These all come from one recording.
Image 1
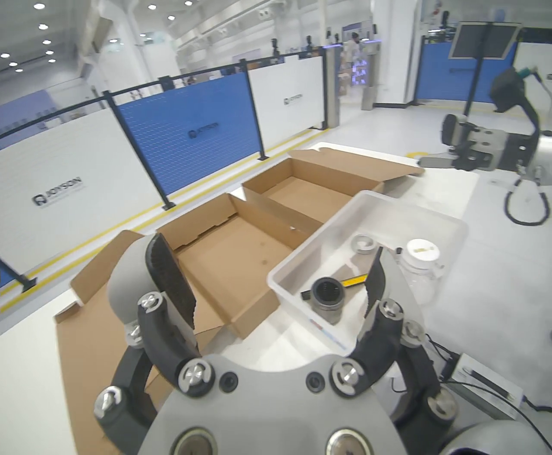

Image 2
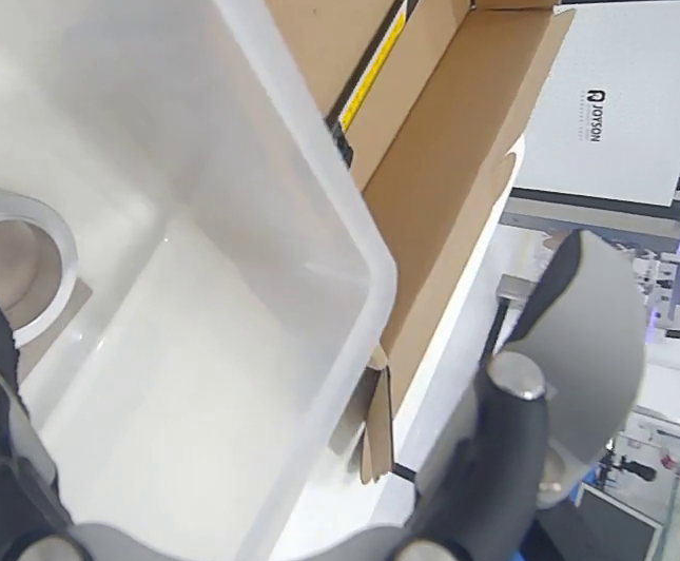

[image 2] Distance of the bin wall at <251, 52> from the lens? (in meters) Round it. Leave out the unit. 0.1
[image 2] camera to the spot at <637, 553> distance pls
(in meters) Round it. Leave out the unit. 1.8
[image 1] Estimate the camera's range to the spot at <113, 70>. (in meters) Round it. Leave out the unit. 2.7
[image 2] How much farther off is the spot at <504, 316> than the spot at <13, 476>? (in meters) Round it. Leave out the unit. 4.3
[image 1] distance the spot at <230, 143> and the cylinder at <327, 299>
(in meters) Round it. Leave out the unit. 2.7
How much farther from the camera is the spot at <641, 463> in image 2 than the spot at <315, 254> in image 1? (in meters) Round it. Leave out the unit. 4.0
